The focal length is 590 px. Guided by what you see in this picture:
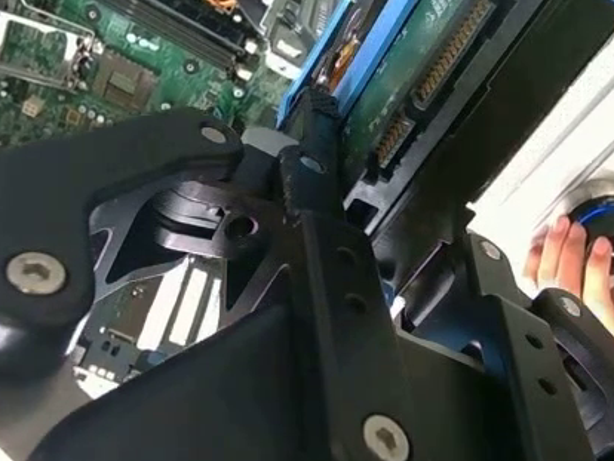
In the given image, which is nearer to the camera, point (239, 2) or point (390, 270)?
point (390, 270)

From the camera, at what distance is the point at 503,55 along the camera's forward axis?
0.367 ft

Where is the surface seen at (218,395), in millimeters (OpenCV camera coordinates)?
(-10, 19, 69)

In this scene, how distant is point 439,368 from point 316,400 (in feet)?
0.089

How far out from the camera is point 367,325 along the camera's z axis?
7.9 cm

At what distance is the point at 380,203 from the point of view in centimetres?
13.2

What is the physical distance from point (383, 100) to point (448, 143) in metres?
0.018

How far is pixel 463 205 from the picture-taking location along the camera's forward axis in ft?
0.423

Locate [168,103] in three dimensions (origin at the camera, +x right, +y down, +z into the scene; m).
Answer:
(-0.104, -0.096, 0.438)

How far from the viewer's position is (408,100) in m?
0.121

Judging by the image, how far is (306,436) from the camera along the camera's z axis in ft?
0.221

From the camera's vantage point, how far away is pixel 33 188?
7.8 cm

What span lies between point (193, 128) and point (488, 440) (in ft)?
0.232

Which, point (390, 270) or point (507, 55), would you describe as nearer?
point (507, 55)

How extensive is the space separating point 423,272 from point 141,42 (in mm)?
342

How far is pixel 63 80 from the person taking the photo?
1.412ft

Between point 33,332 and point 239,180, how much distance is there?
0.059 meters

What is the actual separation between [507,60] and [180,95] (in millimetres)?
356

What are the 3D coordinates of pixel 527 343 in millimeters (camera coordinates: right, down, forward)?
(34, 18, 92)

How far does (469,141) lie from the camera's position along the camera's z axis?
122 millimetres

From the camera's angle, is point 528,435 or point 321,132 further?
point 321,132

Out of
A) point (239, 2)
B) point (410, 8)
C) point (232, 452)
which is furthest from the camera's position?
point (239, 2)

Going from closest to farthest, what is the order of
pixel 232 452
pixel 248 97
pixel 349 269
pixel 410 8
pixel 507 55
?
pixel 232 452, pixel 349 269, pixel 507 55, pixel 410 8, pixel 248 97
